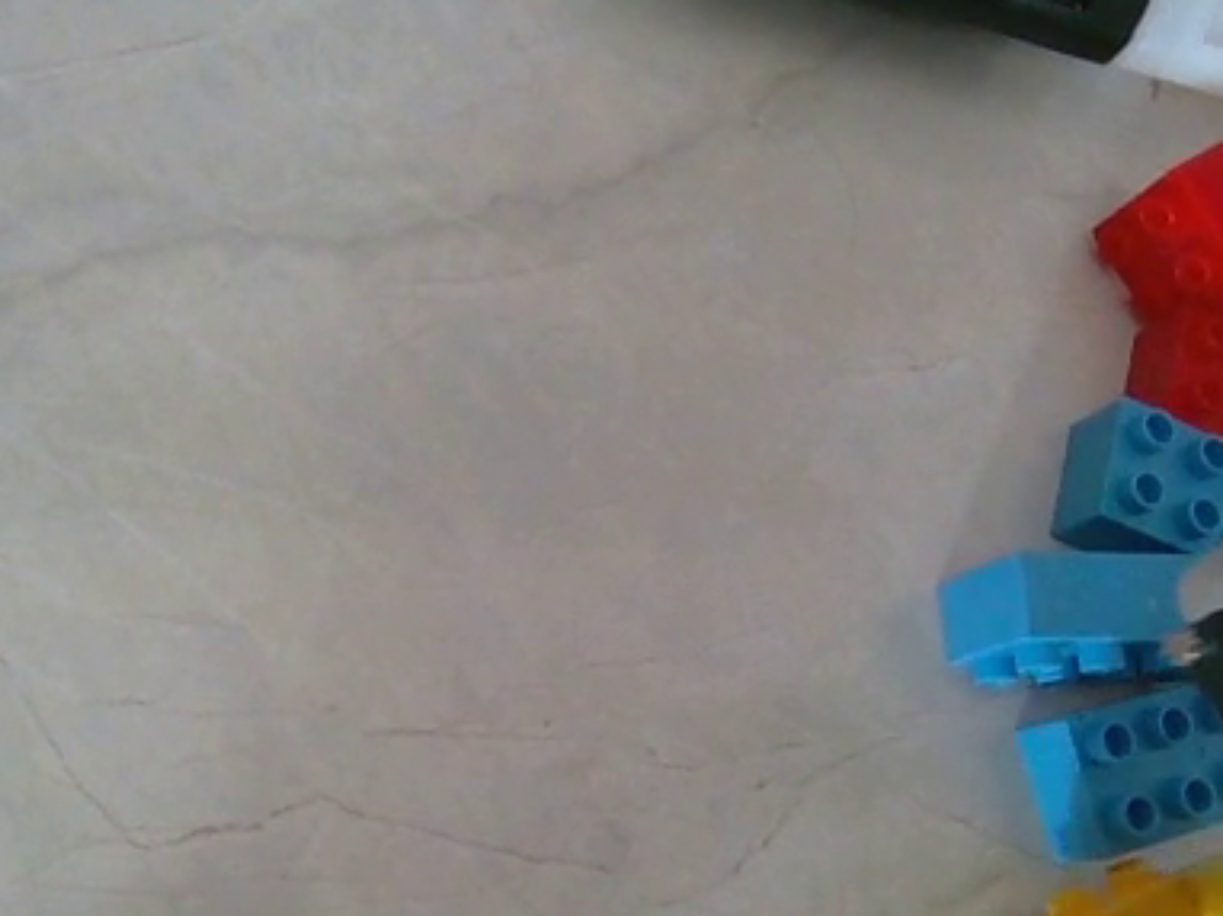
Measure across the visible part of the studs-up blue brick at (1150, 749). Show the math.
Physical size ≈ 3.1 cm
Endpoints: (1133, 698), (1179, 835)
Apparent size = √((1179 - 1133)² + (835 - 698)²) = 145 px
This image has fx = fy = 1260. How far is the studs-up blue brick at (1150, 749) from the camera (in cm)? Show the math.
Distance = focal length × physical size / apparent size = 1260 × 3.1 / 145 = 26.9 cm
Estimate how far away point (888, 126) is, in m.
0.315
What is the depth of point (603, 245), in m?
0.286
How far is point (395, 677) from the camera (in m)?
0.253
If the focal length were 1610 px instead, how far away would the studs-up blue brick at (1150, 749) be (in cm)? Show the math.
Distance = focal length × physical size / apparent size = 1610 × 3.1 / 145 = 34.4 cm
